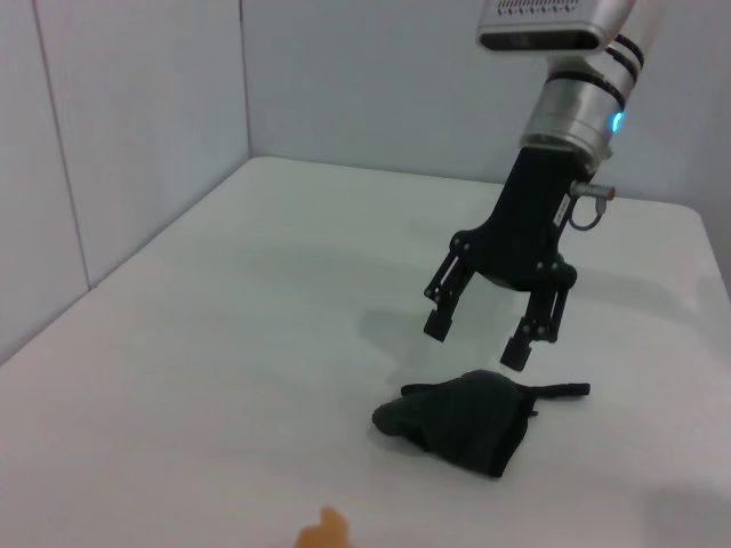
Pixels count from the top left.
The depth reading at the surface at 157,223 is 779 millimetres.
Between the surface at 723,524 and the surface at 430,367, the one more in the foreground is the surface at 723,524.
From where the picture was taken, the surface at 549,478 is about 487 millimetres away.
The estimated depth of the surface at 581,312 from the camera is 677 millimetres.
